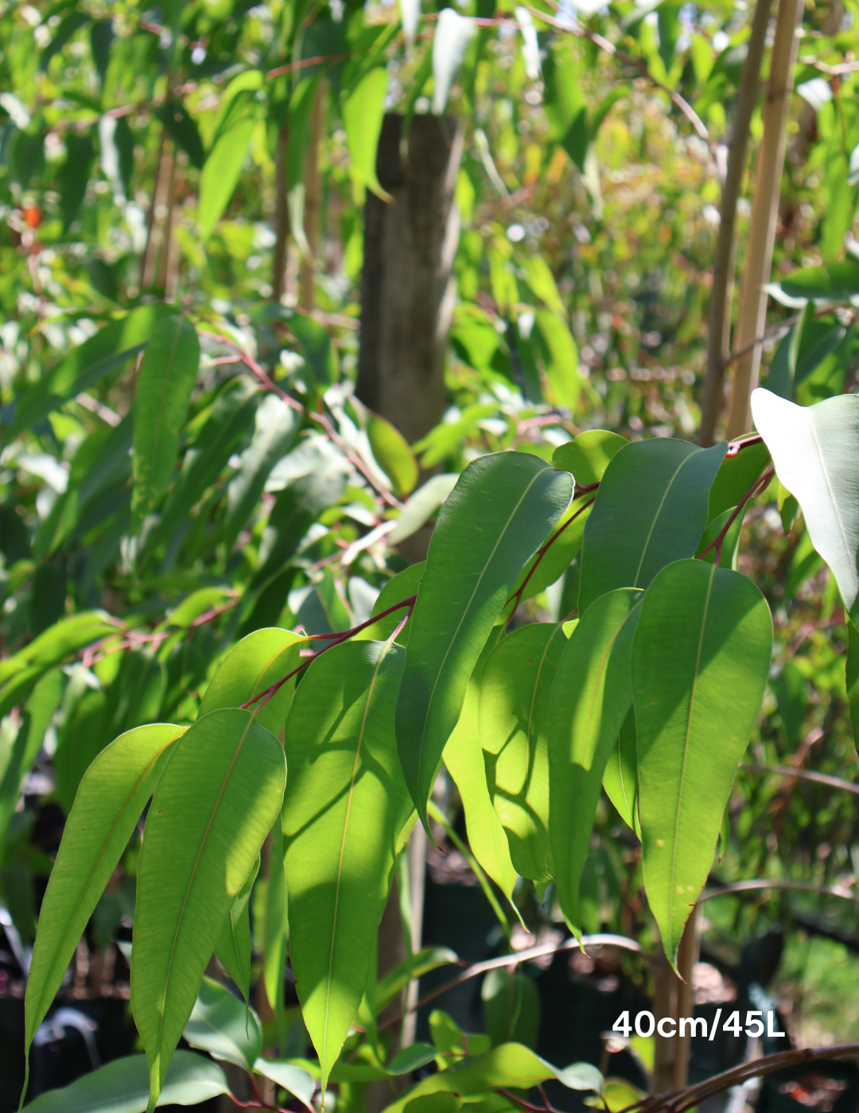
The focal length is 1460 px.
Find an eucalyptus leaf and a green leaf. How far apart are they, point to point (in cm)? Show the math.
Eucalyptus leaf: pixel (692, 723), depth: about 45.4 cm
Green leaf: pixel (340, 831), depth: about 51.0 cm
Gap in the image plane: about 12.1 cm
Depth gap = 51.0 - 45.4 = 5.6 cm
Total distance = sqrt(gap in the image plane^2 + depth gap^2) = sqrt(12.1^2 + 5.6^2) = 13.3 cm
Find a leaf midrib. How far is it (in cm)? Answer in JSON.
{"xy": [684, 745], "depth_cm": 45.4}
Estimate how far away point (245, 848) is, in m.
0.48
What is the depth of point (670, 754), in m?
0.46
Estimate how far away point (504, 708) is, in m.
0.55
